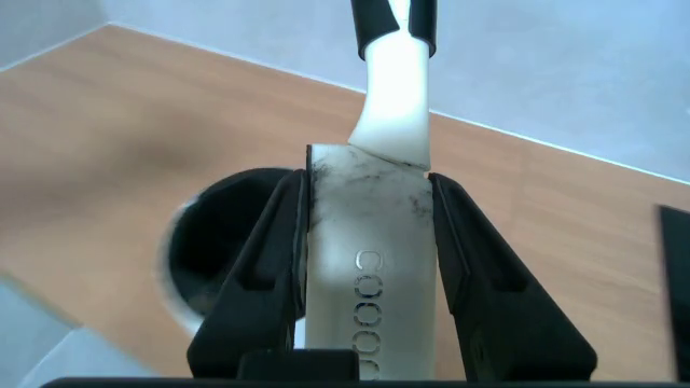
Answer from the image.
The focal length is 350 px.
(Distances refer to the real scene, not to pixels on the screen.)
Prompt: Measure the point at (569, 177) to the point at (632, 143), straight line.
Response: 95 millimeters

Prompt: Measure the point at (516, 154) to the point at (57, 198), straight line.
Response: 755 millimeters

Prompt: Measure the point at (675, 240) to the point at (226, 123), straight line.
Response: 756 millimeters

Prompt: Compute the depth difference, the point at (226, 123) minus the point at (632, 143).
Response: 179 millimeters

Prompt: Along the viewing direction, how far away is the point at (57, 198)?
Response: 551 millimeters

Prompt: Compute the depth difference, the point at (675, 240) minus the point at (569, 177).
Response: -87 millimeters

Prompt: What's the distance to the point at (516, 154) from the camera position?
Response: 596 millimeters

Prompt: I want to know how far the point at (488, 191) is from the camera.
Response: 564 millimeters

